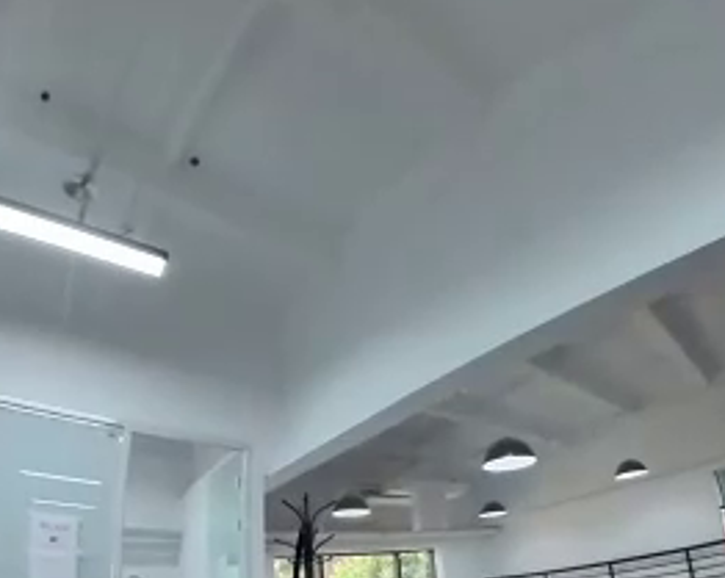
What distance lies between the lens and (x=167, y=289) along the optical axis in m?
3.389

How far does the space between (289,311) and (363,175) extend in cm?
139.4

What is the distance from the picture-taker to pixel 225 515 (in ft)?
10.359

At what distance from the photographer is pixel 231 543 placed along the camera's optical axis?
2963mm

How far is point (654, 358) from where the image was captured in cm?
379.4

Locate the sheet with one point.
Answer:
[56, 540]

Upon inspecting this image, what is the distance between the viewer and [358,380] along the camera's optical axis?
8.242 ft

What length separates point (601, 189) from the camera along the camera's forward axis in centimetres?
154.8

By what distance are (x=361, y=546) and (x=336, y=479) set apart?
1.044 m

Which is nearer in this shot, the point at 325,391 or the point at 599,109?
the point at 599,109

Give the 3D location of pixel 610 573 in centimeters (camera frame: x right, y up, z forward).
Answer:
(323.7, -393.3, 413.0)

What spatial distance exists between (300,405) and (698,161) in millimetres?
2824

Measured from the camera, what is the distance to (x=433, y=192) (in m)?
2.610

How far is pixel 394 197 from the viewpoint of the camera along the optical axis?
9.730 feet

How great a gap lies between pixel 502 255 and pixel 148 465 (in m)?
3.571

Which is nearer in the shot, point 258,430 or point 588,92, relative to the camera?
point 588,92

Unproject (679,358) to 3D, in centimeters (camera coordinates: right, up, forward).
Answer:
(347.4, -59.6, 372.6)

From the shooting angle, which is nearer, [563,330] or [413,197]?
[563,330]
